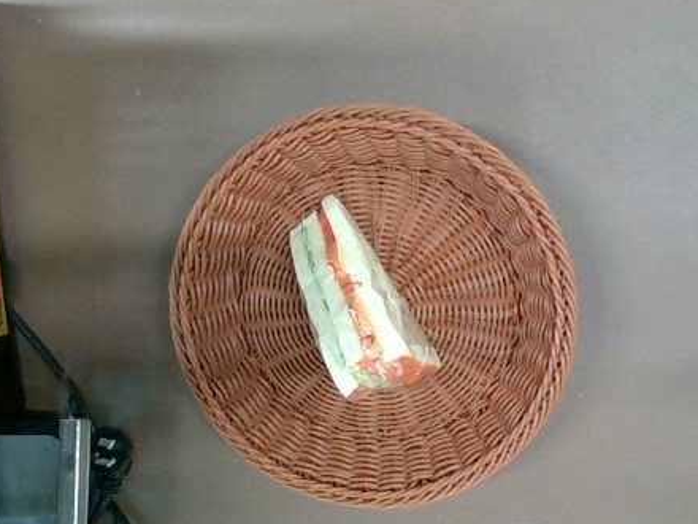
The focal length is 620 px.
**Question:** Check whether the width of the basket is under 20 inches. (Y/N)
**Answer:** Y

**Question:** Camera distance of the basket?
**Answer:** around 16.5 inches

